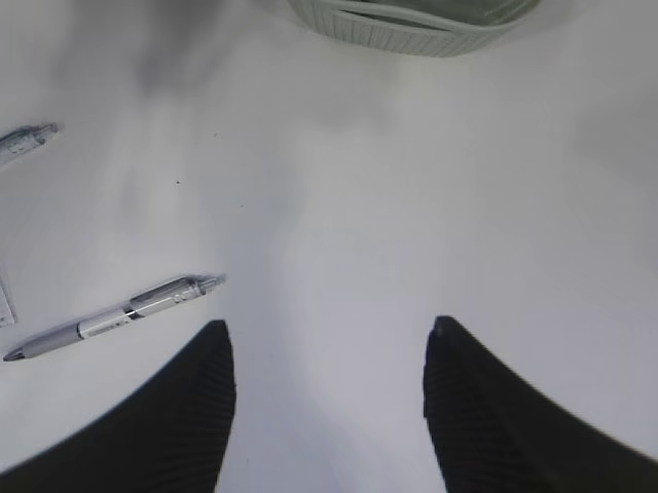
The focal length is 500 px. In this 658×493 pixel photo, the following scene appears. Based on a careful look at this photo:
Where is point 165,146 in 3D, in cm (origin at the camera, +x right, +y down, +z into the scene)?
(-11.2, -5.4, 34.1)

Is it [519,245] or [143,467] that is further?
[519,245]

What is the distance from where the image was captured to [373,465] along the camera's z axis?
0.350 meters

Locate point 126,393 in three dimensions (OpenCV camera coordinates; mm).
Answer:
(-138, 114, 345)

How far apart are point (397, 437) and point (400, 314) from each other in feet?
0.278

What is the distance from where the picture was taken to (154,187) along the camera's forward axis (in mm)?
342

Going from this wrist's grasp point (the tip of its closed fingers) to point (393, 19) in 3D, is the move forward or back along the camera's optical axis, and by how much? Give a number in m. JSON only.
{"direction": "forward", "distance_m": 0.135}

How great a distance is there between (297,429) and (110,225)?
0.189 metres

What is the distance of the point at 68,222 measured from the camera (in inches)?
13.47

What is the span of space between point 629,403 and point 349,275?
21.4cm

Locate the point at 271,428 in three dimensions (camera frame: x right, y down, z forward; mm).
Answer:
(-41, 139, 348)

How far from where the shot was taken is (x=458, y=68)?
343mm

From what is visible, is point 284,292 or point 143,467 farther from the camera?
point 284,292

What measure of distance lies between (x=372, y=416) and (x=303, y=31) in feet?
0.875

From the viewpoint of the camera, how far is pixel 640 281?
1.151ft

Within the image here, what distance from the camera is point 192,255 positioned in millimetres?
344

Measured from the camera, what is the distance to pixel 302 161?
1.124 ft

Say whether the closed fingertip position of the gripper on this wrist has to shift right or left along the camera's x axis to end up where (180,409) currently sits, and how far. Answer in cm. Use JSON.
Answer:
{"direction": "left", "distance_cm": 2.3}

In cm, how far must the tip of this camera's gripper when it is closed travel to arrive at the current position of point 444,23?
18.9

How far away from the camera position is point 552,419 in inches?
3.01

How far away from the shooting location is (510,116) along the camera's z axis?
0.344m

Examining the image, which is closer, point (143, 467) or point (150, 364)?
point (143, 467)

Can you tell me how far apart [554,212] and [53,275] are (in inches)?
13.48

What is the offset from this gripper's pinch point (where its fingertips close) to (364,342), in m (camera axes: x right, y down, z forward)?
(0.024, 0.054, 0.226)

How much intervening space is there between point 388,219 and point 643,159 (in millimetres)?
179
